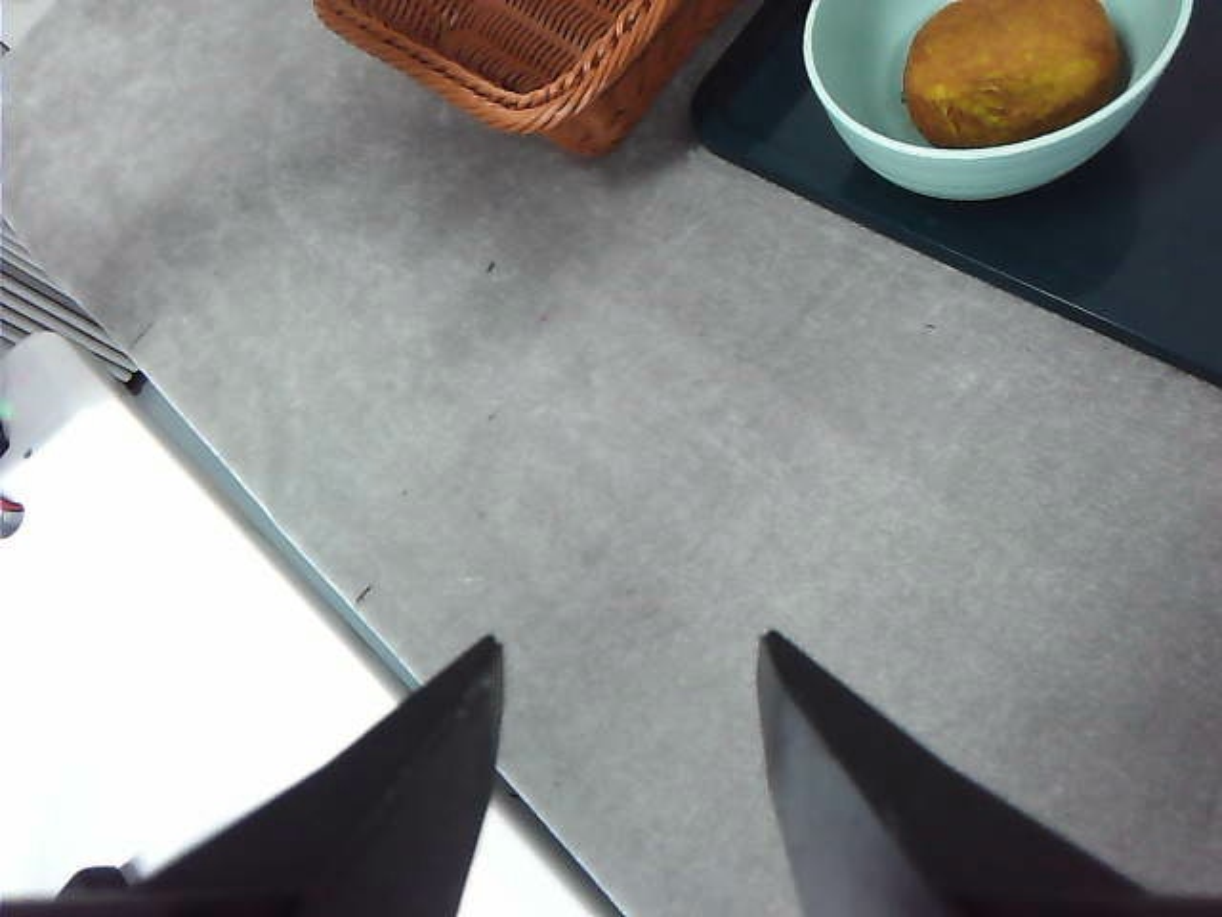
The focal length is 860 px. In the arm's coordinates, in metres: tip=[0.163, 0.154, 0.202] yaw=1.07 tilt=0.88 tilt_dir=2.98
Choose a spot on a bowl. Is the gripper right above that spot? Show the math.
Bowl: pixel (955, 170)
Spot straight below the gripper: (837, 776)
Error right in the picture ~ 0.065 m
Error up in the picture ~ 0.178 m
Picture right, in the arm's axes = (cos(yaw), sin(yaw)) = (cos(1.07), sin(1.07)) = (0.480, 0.877)
Picture up, in the arm's axes = (-sin(yaw), cos(yaw)) = (-0.877, 0.480)
Move = error right * picture right + error up * picture up = 0.065 * (0.480, 0.877) + 0.178 * (-0.877, 0.480) = (-0.125, 0.142) m
Target = tip + move = (0.163, 0.154) + (-0.125, 0.142) = (0.038, 0.296) m
Distance to move = sqrt((-0.125)**2 + 0.142**2) = 0.189 m
Lined up (within 0.02 m)? 0.189 >= 0.02, so no
